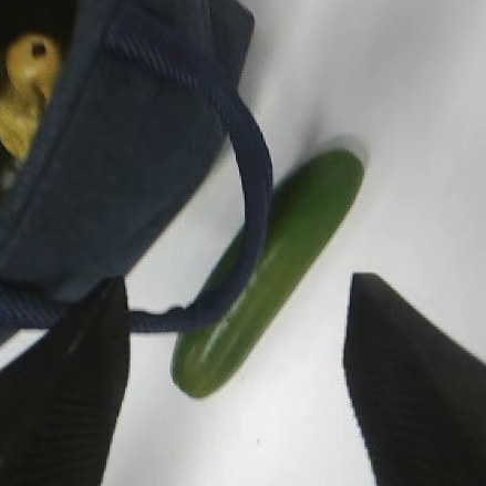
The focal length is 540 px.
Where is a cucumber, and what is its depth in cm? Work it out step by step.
Position in the image: (273, 269)
Edges: (187, 393), (346, 149)
Span in the image = sqrt((346 - 187)**2 + (393 - 149)**2) = 291 px
Real span ~ 17.1 cm
Distance = focal length * real span / span in the image = 540 * 17.1 / 291 = 31.7 cm
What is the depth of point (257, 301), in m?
0.314
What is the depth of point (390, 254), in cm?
34.0
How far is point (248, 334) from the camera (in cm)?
31.5
